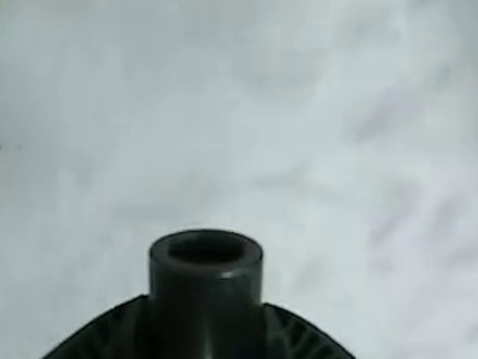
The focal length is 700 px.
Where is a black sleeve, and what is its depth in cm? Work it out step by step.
Location: (203, 345)
Edge pixels: (152, 345), (267, 346)
Apparent size = √((267 − 152)² + (346 − 345)²) = 115 px
True size ≈ 2.1 cm
Distance = focal length × true size / apparent size = 700 × 2.1 / 115 = 12.8 cm
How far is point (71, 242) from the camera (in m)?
0.186
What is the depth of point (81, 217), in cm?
18.4
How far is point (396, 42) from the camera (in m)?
0.172
